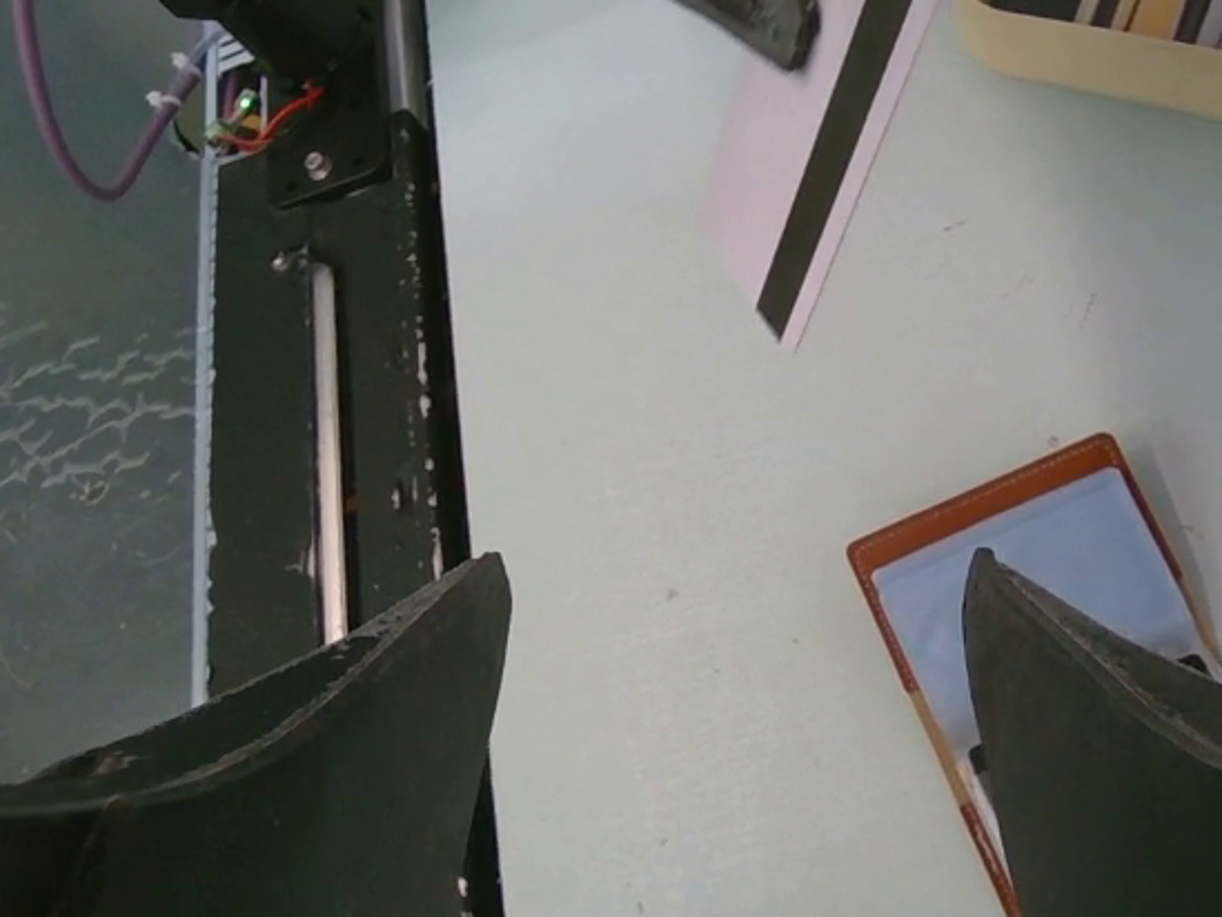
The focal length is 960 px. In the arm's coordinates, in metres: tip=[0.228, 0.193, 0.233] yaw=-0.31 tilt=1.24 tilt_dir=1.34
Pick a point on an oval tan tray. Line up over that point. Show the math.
Oval tan tray: pixel (1209, 83)
Going straight down, the gripper lands at: (882, 717)
Gap right in the image: about 0.142 m
Gap up in the image: about 0.229 m
Image right, in the arm's axes = (cos(yaw), sin(yaw)) = (cos(-0.31), sin(-0.31)) = (0.952, -0.305)
Image up, in the arm's axes = (-sin(yaw), cos(yaw)) = (0.305, 0.952)
Move = gap right * image right + gap up * image up = 0.142 * (0.952, -0.305) + 0.229 * (0.305, 0.952) = (0.205, 0.175) m
New position = tip + move = (0.228, 0.193) + (0.205, 0.175) = (0.433, 0.368) m
Distance to move = sqrt(0.205^2 + 0.175^2) = 0.270 m
Lined up before the move (within 0.02 m)? 0.270 >= 0.02, so no
